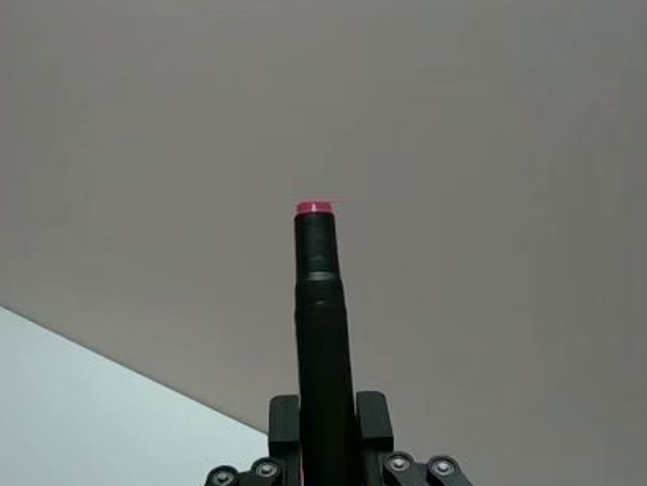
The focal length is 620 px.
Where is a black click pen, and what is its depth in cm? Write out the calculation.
Position in the image: (332, 474)
Endpoints: (300, 372), (350, 368)
Apparent size = sqrt((350 - 300)**2 + (372 - 368)**2) = 50 px
Actual size ~ 1.2 cm
Distance = focal length * actual size / apparent size = 620 * 1.2 / 50 = 14.9 cm
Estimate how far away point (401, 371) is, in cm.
48.3
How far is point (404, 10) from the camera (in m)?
0.454
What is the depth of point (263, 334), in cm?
55.0
